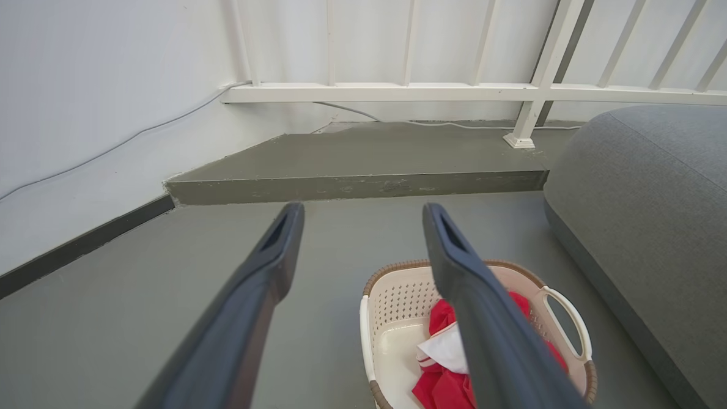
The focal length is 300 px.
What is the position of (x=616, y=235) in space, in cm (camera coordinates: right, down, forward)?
(43.0, 5.3, 51.0)

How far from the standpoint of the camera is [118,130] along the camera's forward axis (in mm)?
576

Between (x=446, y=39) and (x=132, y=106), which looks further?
(x=446, y=39)

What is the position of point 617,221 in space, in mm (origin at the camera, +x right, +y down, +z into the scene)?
(431, 28, 508)

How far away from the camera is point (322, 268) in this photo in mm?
640

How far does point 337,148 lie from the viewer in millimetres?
877

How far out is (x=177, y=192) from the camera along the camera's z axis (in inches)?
28.88

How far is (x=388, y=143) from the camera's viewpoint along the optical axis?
914mm

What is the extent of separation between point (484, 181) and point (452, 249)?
32.37 inches

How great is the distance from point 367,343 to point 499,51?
96.8 centimetres

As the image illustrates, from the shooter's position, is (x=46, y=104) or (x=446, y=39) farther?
(x=446, y=39)

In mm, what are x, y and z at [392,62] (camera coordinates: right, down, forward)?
(93, -452, 934)

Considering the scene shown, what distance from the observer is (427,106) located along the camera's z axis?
102.3cm

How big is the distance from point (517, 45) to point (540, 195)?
1.585 ft

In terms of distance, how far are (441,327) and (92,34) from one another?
794 millimetres

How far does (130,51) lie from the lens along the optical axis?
530 mm

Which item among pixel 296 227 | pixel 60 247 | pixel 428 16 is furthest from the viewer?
pixel 428 16

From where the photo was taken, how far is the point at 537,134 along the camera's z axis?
100.6 cm

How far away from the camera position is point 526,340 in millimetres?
60

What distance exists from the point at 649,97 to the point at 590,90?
208mm

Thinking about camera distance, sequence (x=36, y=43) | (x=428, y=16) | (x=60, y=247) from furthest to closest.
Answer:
(x=428, y=16)
(x=60, y=247)
(x=36, y=43)

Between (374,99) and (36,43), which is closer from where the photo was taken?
(36,43)

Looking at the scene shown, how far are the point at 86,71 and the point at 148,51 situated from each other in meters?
0.116
